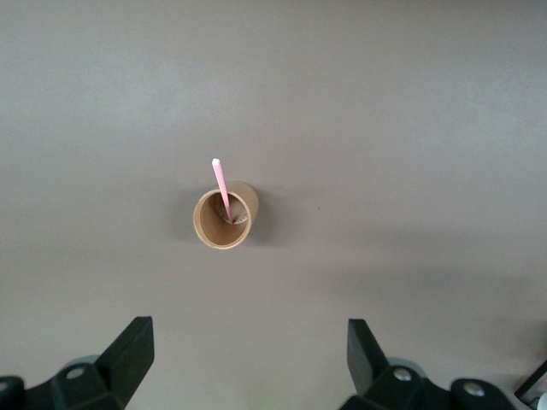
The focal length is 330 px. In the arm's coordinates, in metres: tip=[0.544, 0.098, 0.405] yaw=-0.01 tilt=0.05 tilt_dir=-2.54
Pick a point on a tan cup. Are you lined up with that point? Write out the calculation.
Tan cup: at (214, 226)
Spot straight below the gripper: (277, 206)
Offset right in the picture ≈ -0.097 m
Offset up in the picture ≈ -0.023 m
Picture right, in the arm's axes = (cos(yaw), sin(yaw)) = (cos(-0.01), sin(-0.01)) = (1.000, -0.010)
Picture up, in the arm's axes = (-sin(yaw), cos(yaw)) = (0.010, 1.000)
Move = offset right * picture right + offset up * picture up = -0.097 * (1.000, -0.010) + (-0.023) * (0.010, 1.000) = (-0.097, -0.022) m
New position = tip + move = (0.544, 0.098) + (-0.097, -0.022) = (0.447, 0.076) m
Distance to move = sqrt((-0.097)^2 + (-0.022)^2) = 0.099 m
Lined up (within 0.02 m)? 0.099 >= 0.02, so no
